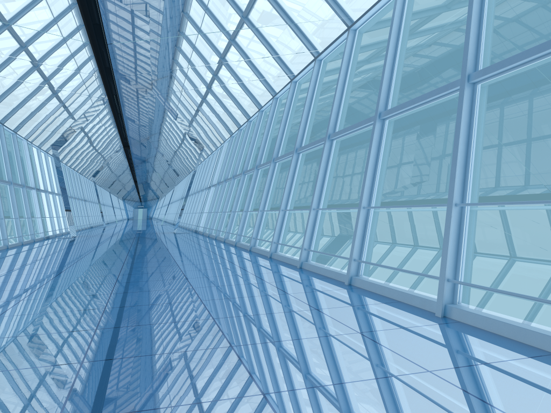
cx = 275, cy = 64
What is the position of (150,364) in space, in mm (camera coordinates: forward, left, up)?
(2968, 815, -1954)

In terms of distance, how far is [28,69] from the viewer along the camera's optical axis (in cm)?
938

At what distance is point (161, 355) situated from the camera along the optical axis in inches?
124

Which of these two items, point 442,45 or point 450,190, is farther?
point 442,45

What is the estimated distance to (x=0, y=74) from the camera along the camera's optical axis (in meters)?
10.2

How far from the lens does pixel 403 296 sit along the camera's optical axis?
15.4ft

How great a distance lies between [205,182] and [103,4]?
19045 millimetres

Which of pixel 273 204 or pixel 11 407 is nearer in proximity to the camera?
pixel 11 407

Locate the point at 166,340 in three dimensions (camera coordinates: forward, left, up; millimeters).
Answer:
(3526, 843, -2134)

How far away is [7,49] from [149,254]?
19.8ft

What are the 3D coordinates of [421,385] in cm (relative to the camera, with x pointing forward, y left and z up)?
(248, -79, -175)

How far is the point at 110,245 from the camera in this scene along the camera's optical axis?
14955 mm

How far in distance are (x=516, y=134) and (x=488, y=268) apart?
14.0 metres

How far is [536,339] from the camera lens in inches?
122

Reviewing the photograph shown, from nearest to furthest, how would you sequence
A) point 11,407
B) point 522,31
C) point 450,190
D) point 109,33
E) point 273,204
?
point 11,407 < point 450,190 < point 109,33 < point 273,204 < point 522,31

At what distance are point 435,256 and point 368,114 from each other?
12.7 metres

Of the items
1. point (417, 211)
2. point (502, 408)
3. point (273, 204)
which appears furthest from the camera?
point (417, 211)

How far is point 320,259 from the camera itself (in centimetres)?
2675

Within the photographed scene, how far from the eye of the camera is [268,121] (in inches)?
574

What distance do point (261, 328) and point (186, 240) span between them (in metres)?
13.6

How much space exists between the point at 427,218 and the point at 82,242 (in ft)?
95.2

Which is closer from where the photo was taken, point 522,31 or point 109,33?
point 109,33

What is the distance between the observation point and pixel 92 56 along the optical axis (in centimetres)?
787
